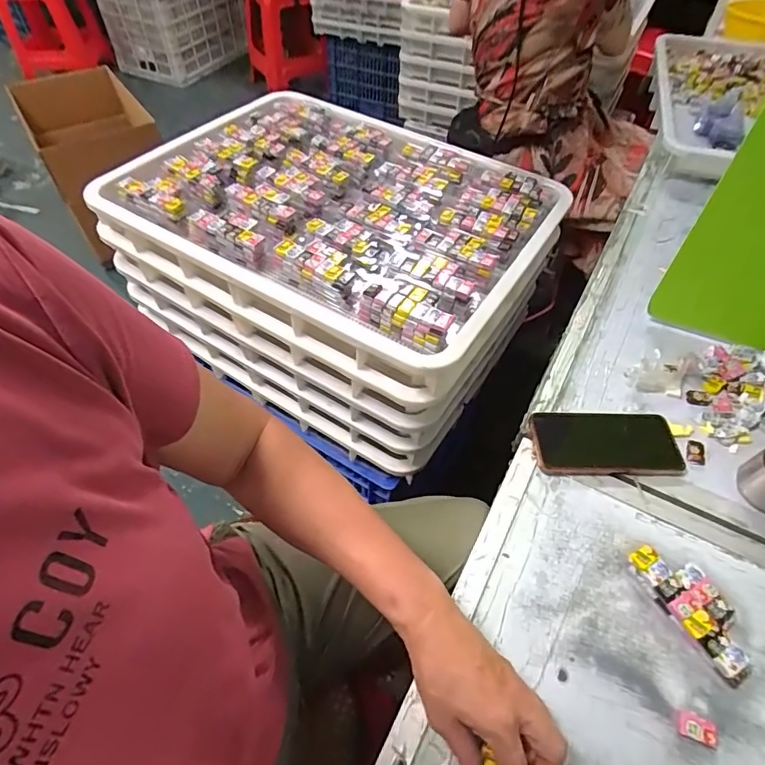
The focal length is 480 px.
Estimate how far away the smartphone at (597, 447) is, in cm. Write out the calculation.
Opposite edges: (532, 443), (676, 443)
Physical span across the view ≈ 17.0 cm
Span in pixels = 676 - 532 = 144 px
Depth = focal length * physical span / span in pixels = 480 * 17.0 / 144 = 56.7 cm
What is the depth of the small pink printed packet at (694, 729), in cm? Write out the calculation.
Opposite edges: (676, 719), (717, 737)
Physical span across the view ≈ 3.7 cm
Span in pixels = sqrt((717 - 676)^2 + (737 - 719)^2) = 45 px
Depth = focal length * physical span / span in pixels = 480 * 3.7 / 45 = 39.5 cm
